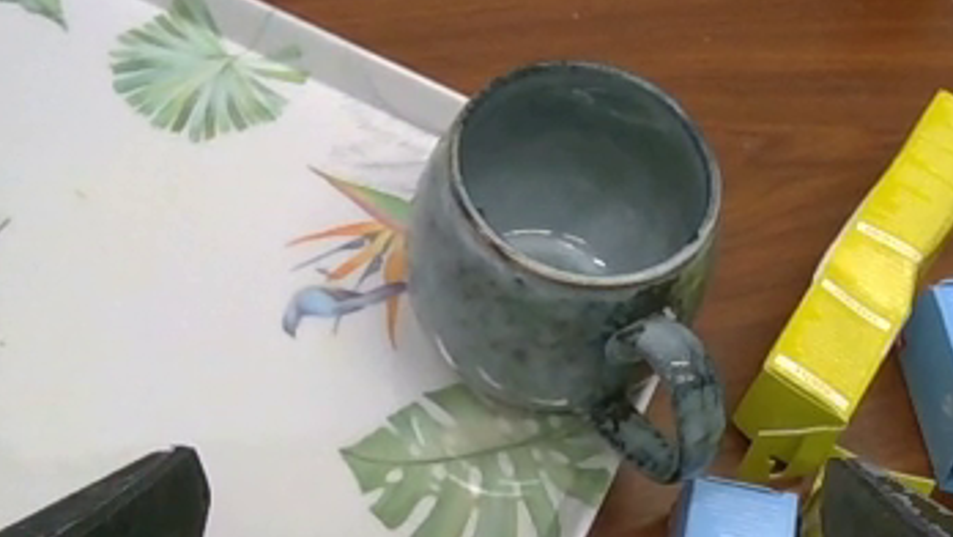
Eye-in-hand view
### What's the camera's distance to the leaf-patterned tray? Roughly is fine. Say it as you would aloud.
Three hundred sixty-five millimetres.

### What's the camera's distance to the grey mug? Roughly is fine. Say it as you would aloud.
Three hundred seventy-two millimetres.

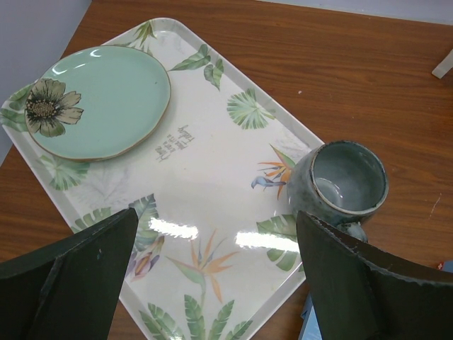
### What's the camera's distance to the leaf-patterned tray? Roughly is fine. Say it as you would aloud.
Three hundred fifteen millimetres.

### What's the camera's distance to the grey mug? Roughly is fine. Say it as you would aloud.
Three hundred forty-four millimetres.

